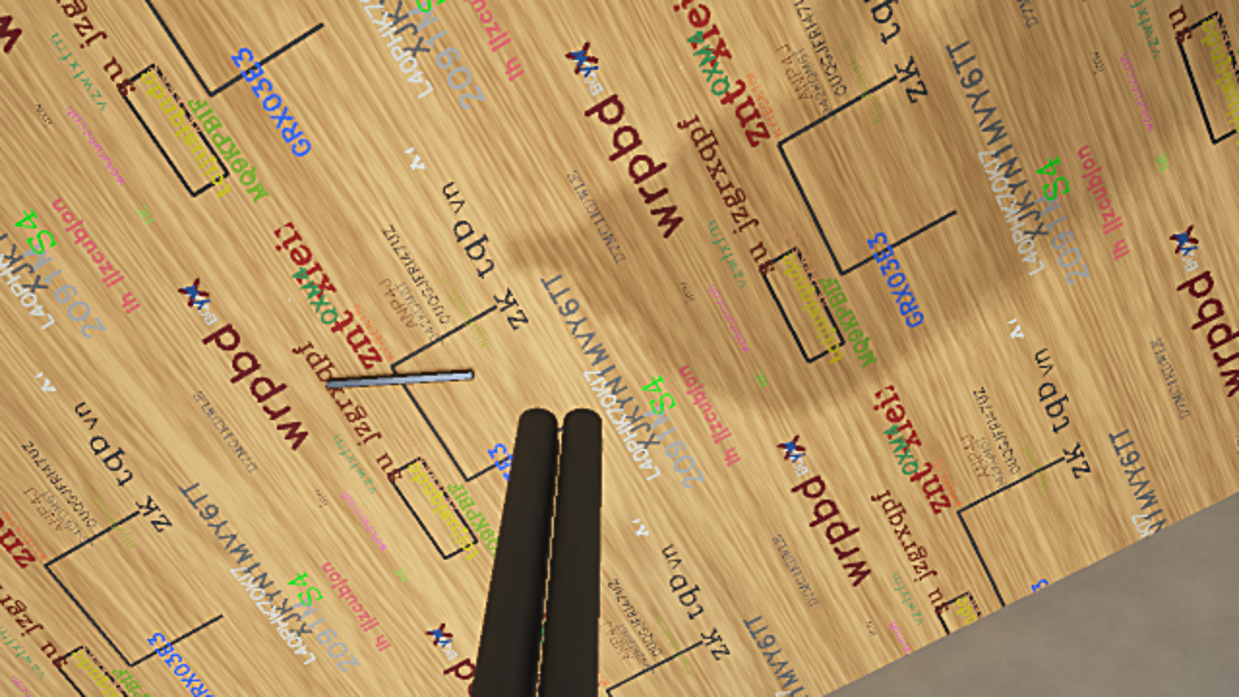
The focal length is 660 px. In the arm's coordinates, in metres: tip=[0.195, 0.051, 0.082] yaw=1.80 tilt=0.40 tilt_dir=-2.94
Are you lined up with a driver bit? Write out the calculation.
Driver bit: at (399, 378)
Going straight down, the gripper lands at: (578, 340)
Error right in the image ≈ -0.061 m
Error up in the image ≈ -0.012 m
Image right, in the arm's axes = (cos(yaw), sin(yaw)) = (cos(1.80), sin(1.80)) = (-0.227, 0.974)
Image up, in the arm's axes = (-sin(yaw), cos(yaw)) = (-0.974, -0.227)
Move = error right * image right + error up * image up = -0.061 * (-0.227, 0.974) + (-0.012) * (-0.974, -0.227) = (0.026, -0.057) m
Target = tip + move = (0.195, 0.051) + (0.026, -0.057) = (0.221, -0.006) m
Length of the move = sqrt(0.026^2 + (-0.057)^2) = 0.063 m
Lined up (within 0.02 m)? 0.063 >= 0.02, so no
